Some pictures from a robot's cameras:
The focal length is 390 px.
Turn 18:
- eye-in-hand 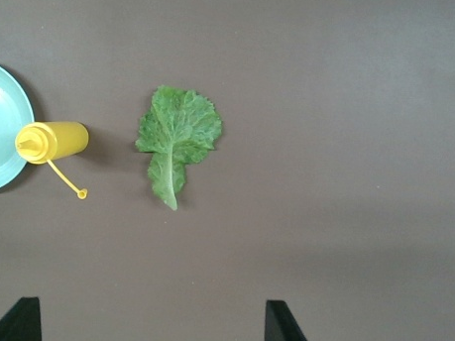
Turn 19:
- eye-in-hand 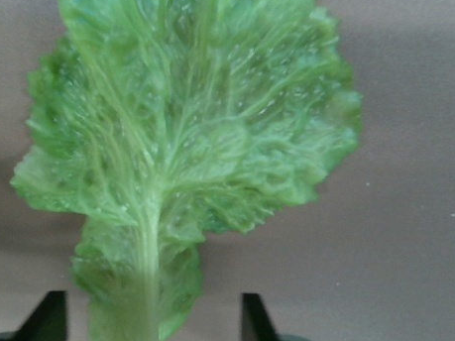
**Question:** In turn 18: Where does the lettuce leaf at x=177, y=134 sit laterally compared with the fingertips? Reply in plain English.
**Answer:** 0.9 centimeters to the right, more or less.

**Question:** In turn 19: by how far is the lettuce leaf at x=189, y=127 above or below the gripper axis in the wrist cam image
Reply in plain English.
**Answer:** Jog 7.7 centimeters up.

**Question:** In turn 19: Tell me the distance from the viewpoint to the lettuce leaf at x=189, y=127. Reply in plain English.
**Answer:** Roughly 12.7 centimeters.

